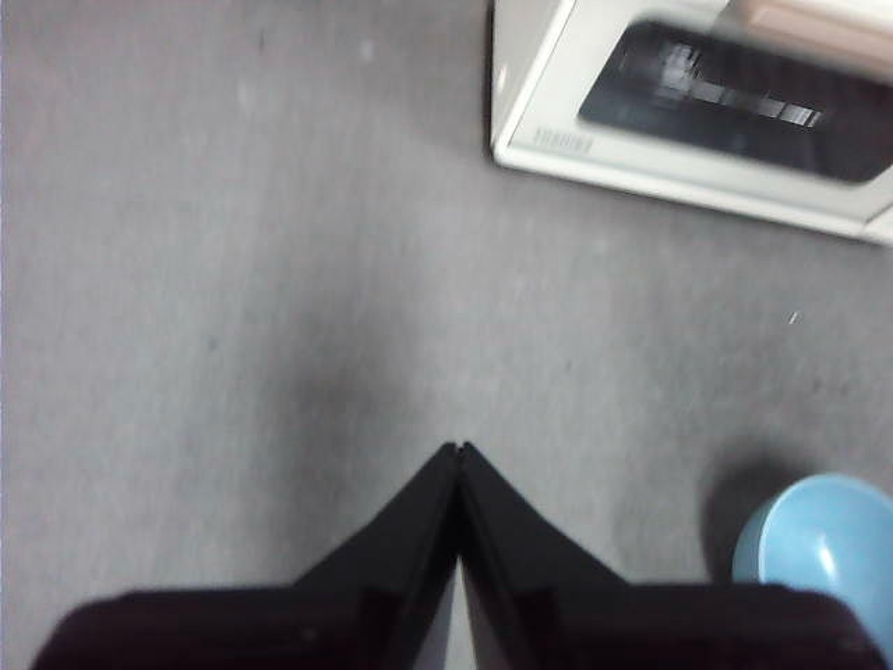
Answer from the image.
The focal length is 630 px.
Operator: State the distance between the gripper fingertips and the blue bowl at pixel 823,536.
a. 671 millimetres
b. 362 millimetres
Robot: b.
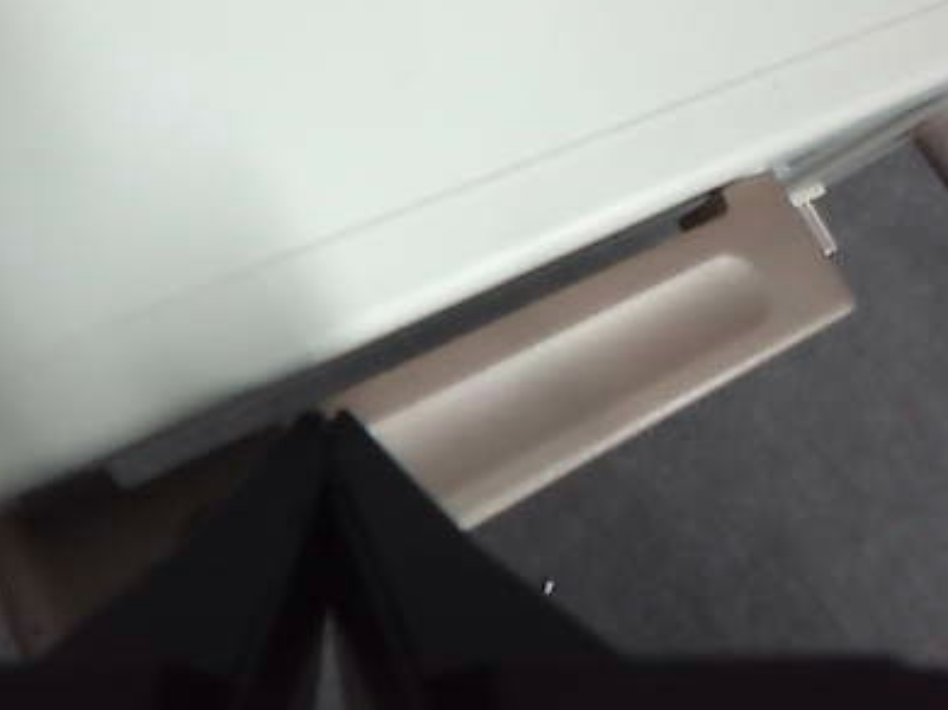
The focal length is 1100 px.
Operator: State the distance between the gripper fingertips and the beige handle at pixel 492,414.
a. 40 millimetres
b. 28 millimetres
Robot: a.
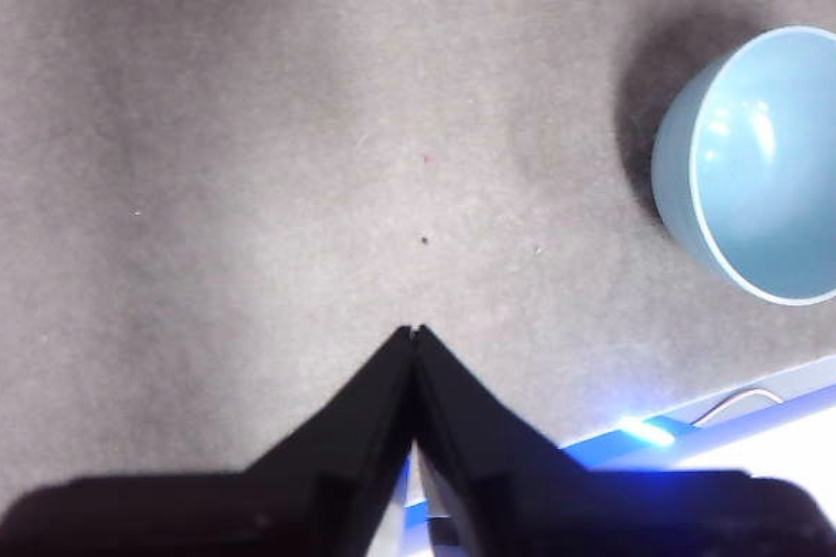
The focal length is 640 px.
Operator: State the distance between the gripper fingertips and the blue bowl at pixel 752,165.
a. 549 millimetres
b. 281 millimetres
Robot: b.
